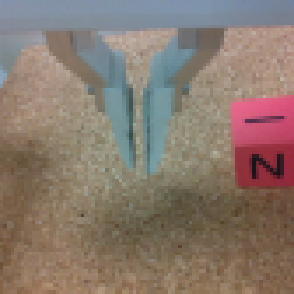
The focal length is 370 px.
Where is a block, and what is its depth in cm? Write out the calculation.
Location: (264, 145)
Endpoints: (262, 99), (262, 183)
Size in pixels = 183 - 99 = 84 px
Real size: about 4.6 cm
Depth = focal length * real size / size in pixels = 370 * 4.6 / 84 = 20.3 cm
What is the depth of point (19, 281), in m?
0.202
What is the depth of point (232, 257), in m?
0.184
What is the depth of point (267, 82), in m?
0.264
